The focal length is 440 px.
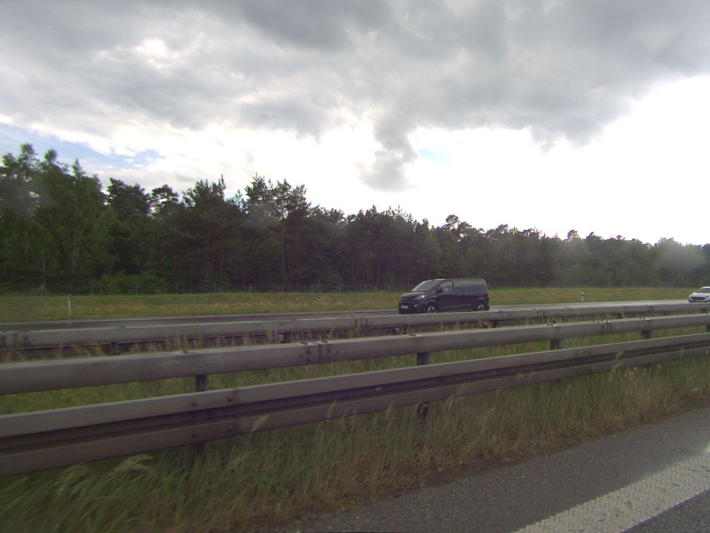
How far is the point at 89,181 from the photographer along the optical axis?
135 ft

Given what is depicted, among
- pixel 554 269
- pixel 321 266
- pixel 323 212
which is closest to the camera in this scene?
pixel 321 266

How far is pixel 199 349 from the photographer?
17.7 feet

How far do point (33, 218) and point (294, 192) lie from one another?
25.3 metres

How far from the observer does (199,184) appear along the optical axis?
5193 centimetres

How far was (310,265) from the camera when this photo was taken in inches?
2165

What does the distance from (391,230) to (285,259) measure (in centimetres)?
1417

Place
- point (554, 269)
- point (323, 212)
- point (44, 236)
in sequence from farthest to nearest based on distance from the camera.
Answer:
point (554, 269) > point (323, 212) > point (44, 236)

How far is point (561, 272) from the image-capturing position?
253ft

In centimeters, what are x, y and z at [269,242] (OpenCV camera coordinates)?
(-925, -251, 4739)

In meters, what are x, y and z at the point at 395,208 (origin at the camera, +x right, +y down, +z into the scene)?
(5.50, -7.52, 59.72)

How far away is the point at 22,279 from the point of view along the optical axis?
38.3m

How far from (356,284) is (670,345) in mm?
51219

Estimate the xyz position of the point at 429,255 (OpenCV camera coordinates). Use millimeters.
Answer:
(10330, -1455, 59926)

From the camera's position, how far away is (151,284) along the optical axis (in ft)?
144

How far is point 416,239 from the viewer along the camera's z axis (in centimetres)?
5878

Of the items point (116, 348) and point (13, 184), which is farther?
point (13, 184)

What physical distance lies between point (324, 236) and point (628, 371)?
158 feet

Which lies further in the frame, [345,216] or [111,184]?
[111,184]

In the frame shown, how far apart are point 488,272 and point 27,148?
57358 millimetres

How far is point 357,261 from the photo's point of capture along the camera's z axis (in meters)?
57.4

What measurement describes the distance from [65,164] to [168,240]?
13086mm

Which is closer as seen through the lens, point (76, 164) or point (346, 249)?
point (76, 164)
